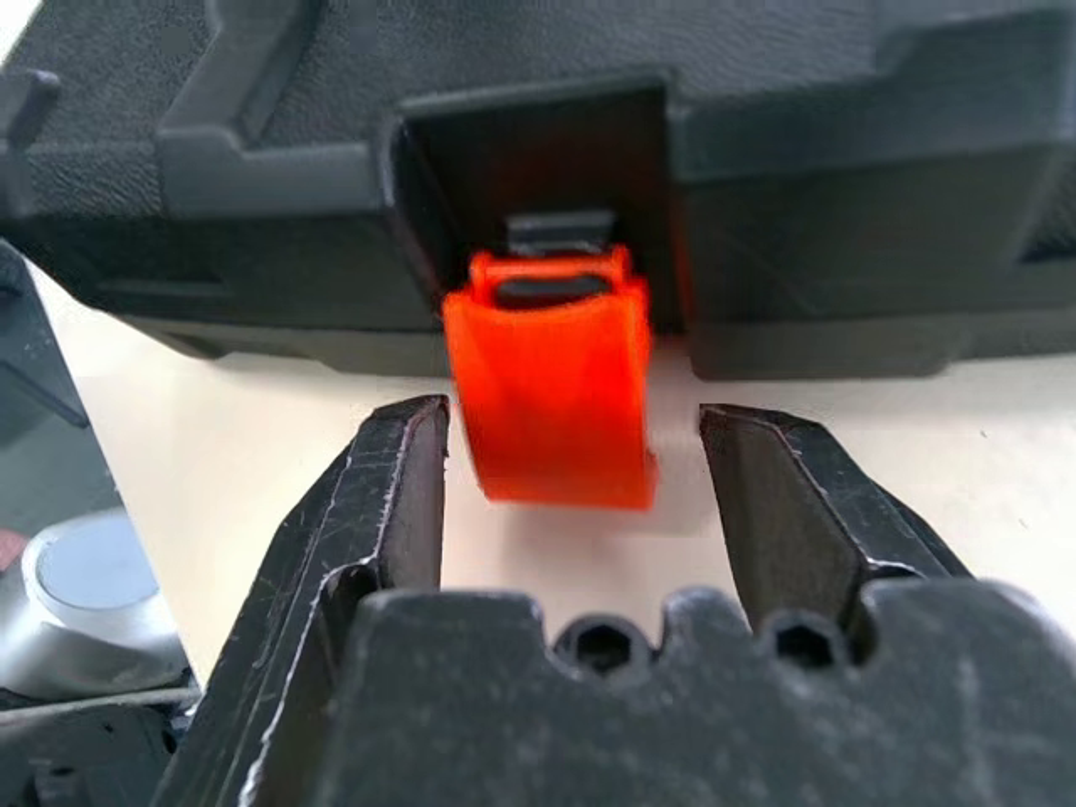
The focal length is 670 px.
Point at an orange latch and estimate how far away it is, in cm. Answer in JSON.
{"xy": [547, 335], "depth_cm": 9.1}
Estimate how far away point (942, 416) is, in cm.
10.5
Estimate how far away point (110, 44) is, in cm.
12.1
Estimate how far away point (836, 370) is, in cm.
10.6
